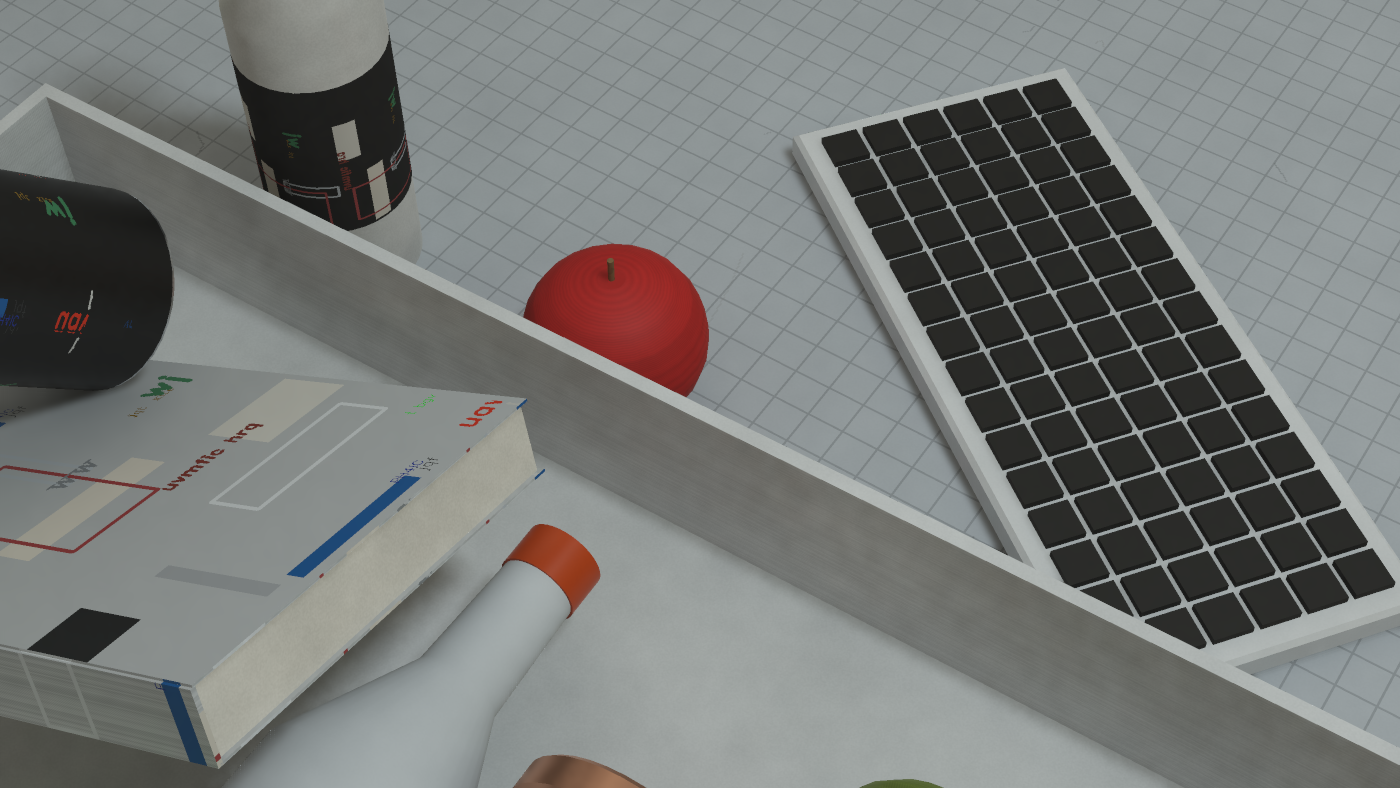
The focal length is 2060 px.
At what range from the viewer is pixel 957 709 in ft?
2.379

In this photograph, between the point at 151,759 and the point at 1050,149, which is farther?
the point at 1050,149

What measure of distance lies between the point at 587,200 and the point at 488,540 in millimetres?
182

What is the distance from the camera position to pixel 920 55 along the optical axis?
0.943m

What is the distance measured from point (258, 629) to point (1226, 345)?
16.32 inches

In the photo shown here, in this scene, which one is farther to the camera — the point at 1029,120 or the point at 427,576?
the point at 1029,120

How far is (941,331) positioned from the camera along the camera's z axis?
2.678 feet

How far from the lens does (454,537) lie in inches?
25.65

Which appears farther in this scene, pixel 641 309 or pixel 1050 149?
pixel 1050 149

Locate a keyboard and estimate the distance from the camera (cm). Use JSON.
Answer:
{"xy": [1098, 375], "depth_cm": 80.2}

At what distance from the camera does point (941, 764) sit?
71.2cm

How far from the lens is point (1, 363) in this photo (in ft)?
2.246

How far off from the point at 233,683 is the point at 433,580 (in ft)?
0.627

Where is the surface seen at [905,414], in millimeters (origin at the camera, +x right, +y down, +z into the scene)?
(81, 8, 812)

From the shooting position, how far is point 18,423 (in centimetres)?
73.6

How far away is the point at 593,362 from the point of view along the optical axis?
0.732m

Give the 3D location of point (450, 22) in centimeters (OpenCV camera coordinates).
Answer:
(-11.6, -17.3, 95.9)

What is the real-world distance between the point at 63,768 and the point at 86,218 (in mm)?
190
